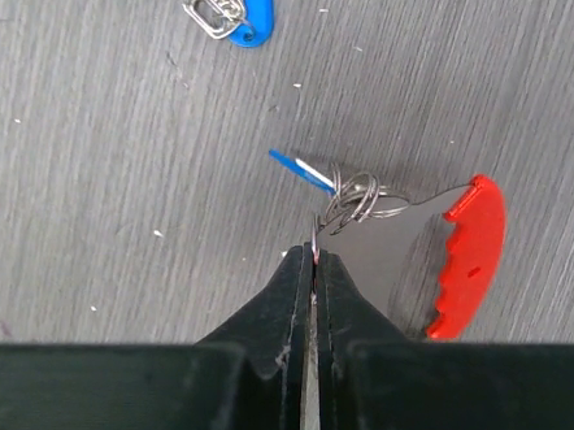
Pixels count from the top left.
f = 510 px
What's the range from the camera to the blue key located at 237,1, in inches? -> 8.5 in.
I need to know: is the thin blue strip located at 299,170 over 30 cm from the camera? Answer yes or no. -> No.
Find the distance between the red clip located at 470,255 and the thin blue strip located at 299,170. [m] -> 0.088 m.
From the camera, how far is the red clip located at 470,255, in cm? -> 23.1 cm.
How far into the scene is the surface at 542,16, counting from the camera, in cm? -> 22.4 cm.
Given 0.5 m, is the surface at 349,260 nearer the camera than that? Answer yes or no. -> Yes.
